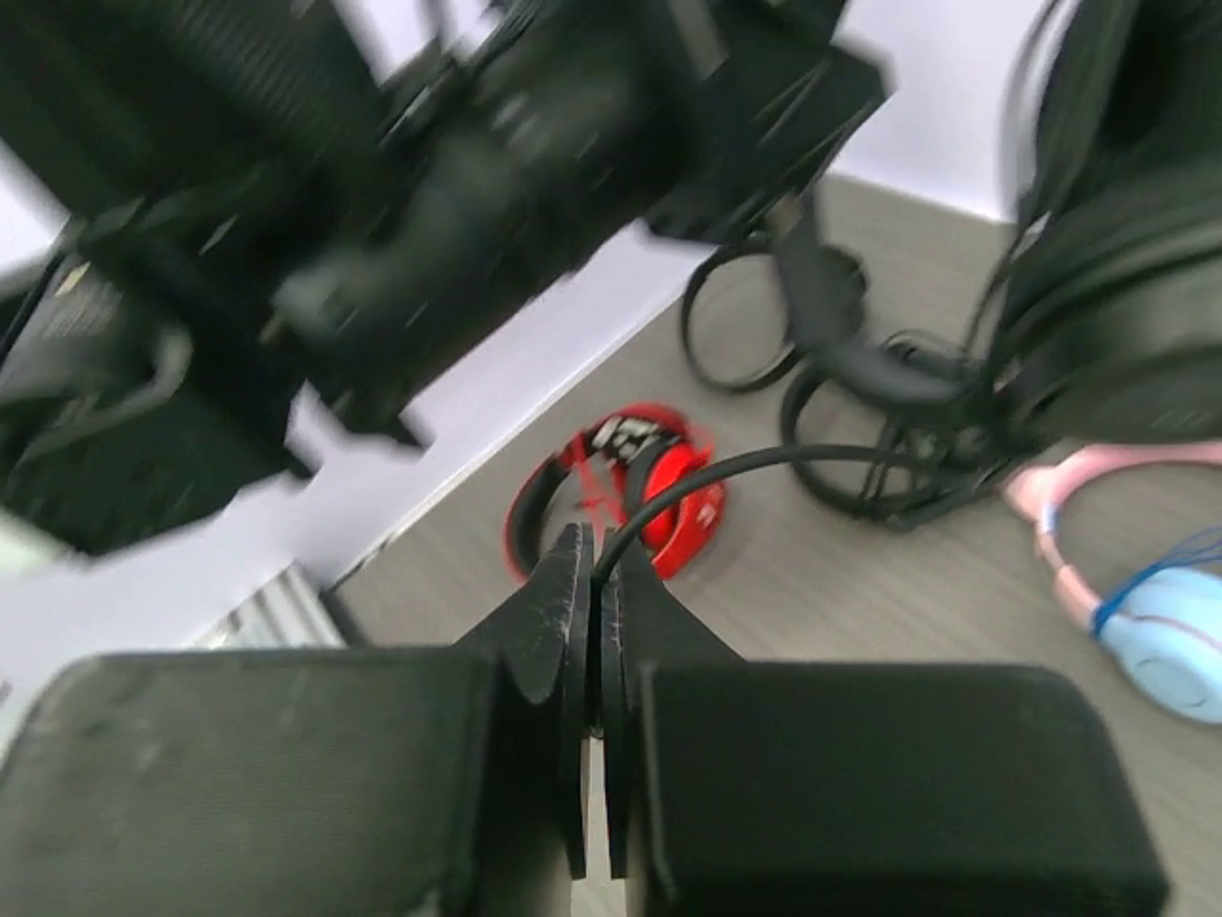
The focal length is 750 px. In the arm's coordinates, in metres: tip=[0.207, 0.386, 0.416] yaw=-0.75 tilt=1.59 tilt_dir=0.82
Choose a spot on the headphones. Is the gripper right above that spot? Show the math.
Headphones: pixel (652, 447)
Going straight down, the gripper lands at: (826, 915)
Error right in the image ≈ -0.070 m
Error up in the image ≈ 0.304 m
Image right, in the arm's axes = (cos(yaw), sin(yaw)) = (cos(-0.75), sin(-0.75)) = (0.732, -0.682)
Image up, in the arm's axes = (-sin(yaw), cos(yaw)) = (0.682, 0.732)
Move = error right × image right + error up × image up = -0.070 × (0.732, -0.682) + 0.304 × (0.682, 0.732) = (0.156, 0.270) m
New position = tip + move = (0.207, 0.386) + (0.156, 0.270) = (0.363, 0.656) m
Distance to move = √(0.156² + 0.270²) = 0.312 m
Lined up (within 0.02 m)? 0.312 ≥ 0.02, so no
